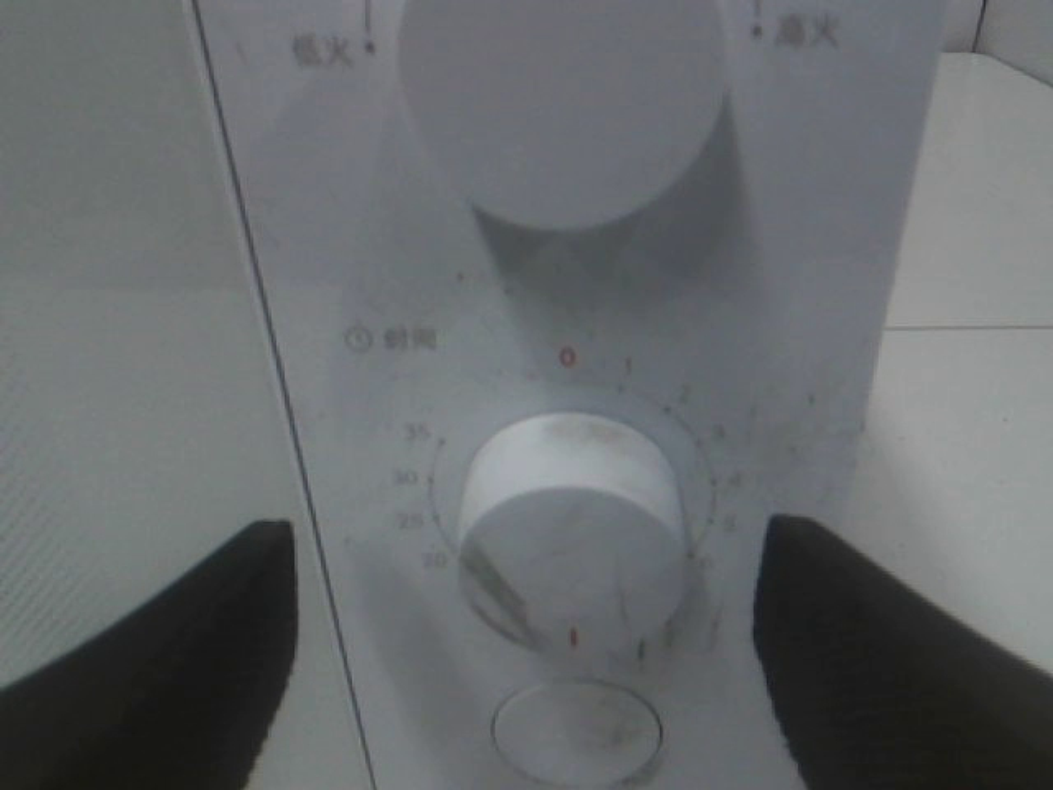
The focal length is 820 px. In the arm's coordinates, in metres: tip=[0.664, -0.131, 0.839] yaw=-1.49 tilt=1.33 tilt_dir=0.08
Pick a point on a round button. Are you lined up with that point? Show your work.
Round button: at (575, 731)
Going straight down, the gripper lands at: (527, 637)
Gap right in the image ≈ 0.010 m
Gap up in the image ≈ 0.016 m (measured parallel to the ground, though from here the point appears below the landing spot)
Image right, in the arm's axes = (cos(yaw), sin(yaw)) = (cos(-1.49), sin(-1.49)) = (0.081, -0.997)
Image up, in the arm's axes = (-sin(yaw), cos(yaw)) = (0.997, 0.081)
Move = gap right × image right + gap up × image up = 0.010 × (0.081, -0.997) + 0.016 × (0.997, 0.081) = (0.017, -0.009) m
Goal = tip + move = (0.664, -0.131) + (0.017, -0.009) = (0.681, -0.140) m
Distance to move = √(0.017² + (-0.009)²) = 0.019 m
Lined up (within 0.02 m)? 0.019 < 0.02, so yes
